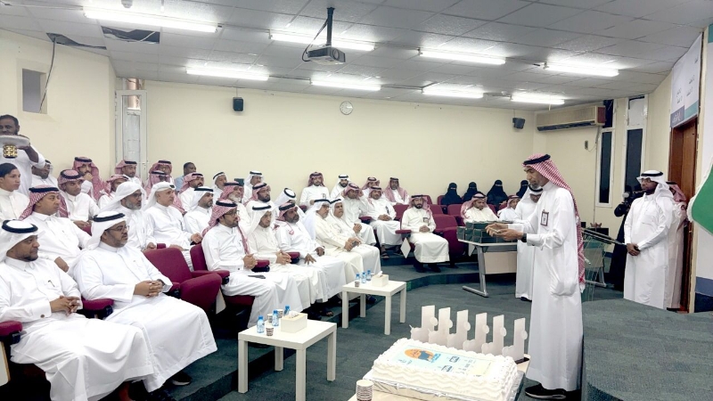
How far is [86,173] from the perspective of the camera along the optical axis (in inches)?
264

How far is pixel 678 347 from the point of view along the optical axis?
10.6ft

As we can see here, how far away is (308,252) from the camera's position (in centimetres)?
612

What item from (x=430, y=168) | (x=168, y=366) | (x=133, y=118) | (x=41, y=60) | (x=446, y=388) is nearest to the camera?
(x=446, y=388)

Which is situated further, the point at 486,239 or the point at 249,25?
the point at 486,239

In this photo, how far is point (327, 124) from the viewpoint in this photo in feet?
36.0

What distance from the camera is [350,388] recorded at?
3.89 metres

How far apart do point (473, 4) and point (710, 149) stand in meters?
2.88

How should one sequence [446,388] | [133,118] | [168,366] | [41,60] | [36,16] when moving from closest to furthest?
[446,388]
[168,366]
[36,16]
[41,60]
[133,118]

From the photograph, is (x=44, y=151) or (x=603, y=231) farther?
(x=603, y=231)

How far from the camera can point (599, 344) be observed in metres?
3.34

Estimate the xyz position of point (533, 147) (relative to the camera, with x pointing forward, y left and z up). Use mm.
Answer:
(12875, -4500, 1349)

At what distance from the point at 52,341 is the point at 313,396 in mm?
1768

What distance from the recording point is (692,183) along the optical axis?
19.4ft

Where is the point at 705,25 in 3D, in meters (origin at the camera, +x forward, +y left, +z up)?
(5.47, -3.77, 1.89)

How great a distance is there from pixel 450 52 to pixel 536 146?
684 centimetres

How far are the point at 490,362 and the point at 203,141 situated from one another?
841 centimetres

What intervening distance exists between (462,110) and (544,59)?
504cm

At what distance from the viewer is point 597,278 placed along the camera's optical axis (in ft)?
25.9

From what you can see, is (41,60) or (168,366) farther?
(41,60)

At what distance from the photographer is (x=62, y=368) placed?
9.08 ft

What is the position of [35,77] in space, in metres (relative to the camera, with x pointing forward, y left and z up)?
(7.87, 5.00, 1.91)

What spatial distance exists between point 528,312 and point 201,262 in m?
3.93
